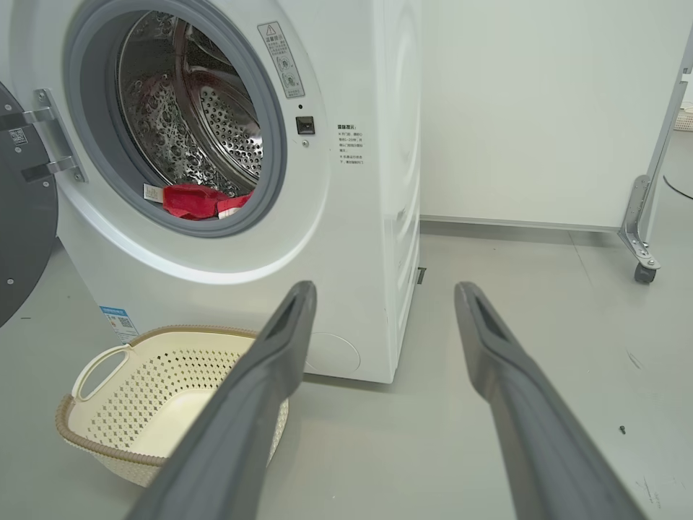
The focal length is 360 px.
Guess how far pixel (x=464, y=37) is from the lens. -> about 0.867 m
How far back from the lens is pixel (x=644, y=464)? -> about 0.476 m
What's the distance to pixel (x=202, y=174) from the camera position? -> about 0.876 m
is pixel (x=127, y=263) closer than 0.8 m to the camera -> yes
